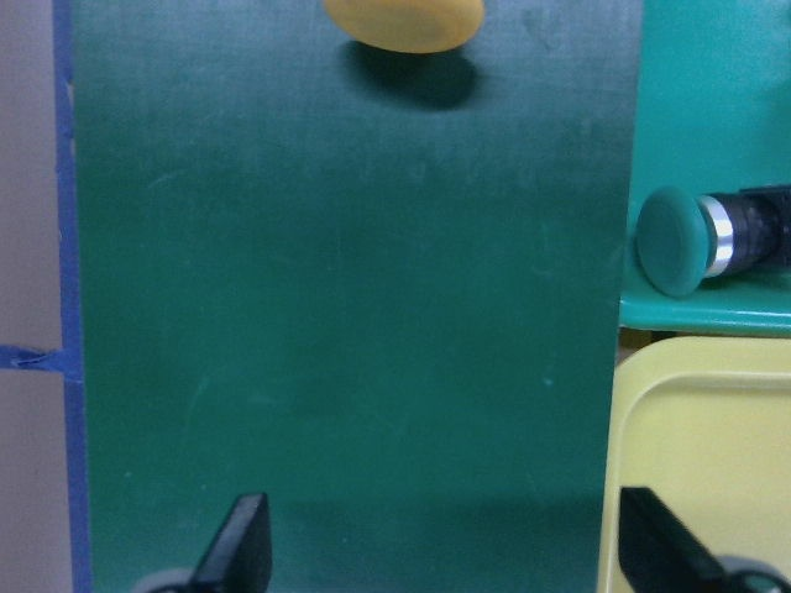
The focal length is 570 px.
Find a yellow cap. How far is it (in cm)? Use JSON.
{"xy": [402, 24], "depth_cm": 13.4}
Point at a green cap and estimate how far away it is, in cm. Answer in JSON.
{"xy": [672, 241], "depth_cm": 19.8}
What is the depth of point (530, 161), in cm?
15.5
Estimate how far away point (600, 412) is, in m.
0.16
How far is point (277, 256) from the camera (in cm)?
15.7
